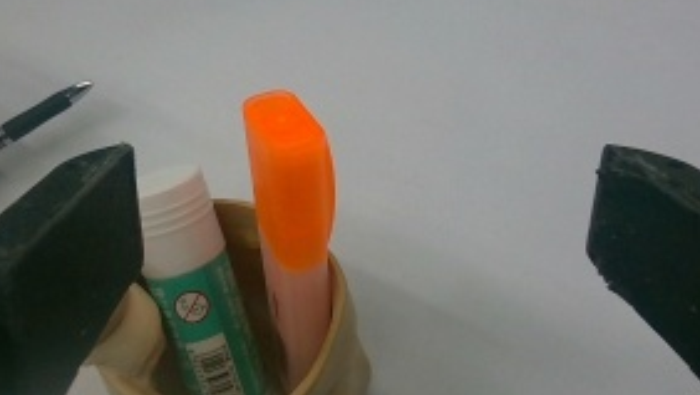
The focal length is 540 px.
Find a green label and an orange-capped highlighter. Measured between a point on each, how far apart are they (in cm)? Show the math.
Green label: at (197, 296), depth ≈ 15.3 cm
Orange-capped highlighter: at (291, 162), depth ≈ 11.8 cm
Difference in the image plane ≈ 4.9 cm
Depth difference = 15.3 − 11.8 = 3.5 cm
Total distance = √(difference in the image plane² + depth difference²) = √(4.9² + 3.5²) = 6.0 cm
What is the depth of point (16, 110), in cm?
35.8
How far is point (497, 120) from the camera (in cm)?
28.0
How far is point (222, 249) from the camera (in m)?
0.160
